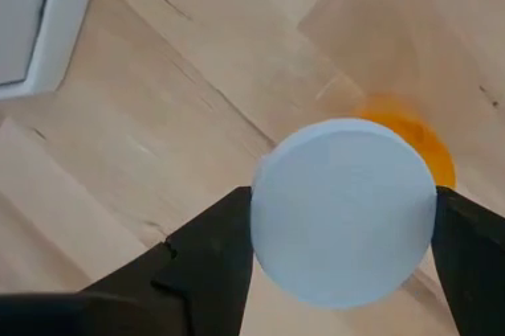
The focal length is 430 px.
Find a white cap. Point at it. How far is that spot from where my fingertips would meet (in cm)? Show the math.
Where the fingertips would meet: at (347, 202), depth ≈ 10.9 cm
White cap: at (342, 207), depth ≈ 9.8 cm
Ahead = object depth − fingertip depth = 9.8 − 10.9 = -1.1 cm
Right of the fingertips ≈ -0.2 cm
Down from the fingertips ≈ -0.1 cm
Total distance = √(ahead² + right² + down²) = √((-1.1)² + (-0.2)² + (-0.1)²) = 1.1 cm
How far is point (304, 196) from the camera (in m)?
0.10
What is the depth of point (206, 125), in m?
0.20
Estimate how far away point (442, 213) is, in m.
0.10
